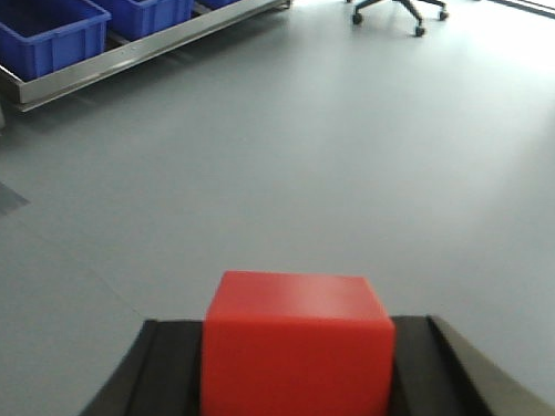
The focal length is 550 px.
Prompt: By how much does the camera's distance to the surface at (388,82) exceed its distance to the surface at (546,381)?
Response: About 1.26 m.

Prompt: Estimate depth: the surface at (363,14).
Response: About 3.32 m.

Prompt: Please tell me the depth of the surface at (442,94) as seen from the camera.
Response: About 2.53 m.

